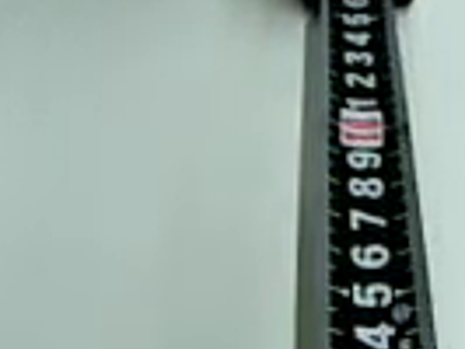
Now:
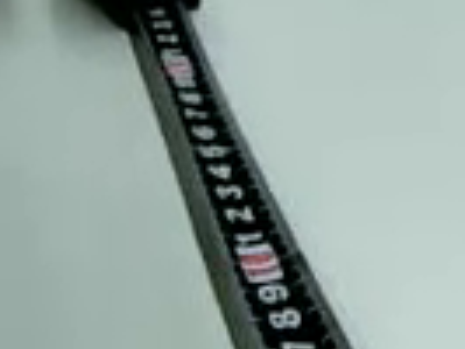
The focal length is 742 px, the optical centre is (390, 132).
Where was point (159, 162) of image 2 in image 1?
[300, 199]
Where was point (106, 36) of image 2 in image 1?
[287, 12]
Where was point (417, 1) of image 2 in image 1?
out of view
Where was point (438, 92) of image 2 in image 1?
out of view
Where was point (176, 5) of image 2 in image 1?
out of view
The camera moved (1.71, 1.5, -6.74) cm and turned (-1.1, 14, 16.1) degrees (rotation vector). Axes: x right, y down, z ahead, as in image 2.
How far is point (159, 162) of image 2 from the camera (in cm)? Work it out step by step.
In image 1: (300, 199)
Lens distortion: too large to triangulate
Depth by eye ≈ 24.0 cm
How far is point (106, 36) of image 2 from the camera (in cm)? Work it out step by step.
In image 1: (287, 12)
Lens distortion: too large to triangulate
Depth by eye ≈ 29.2 cm
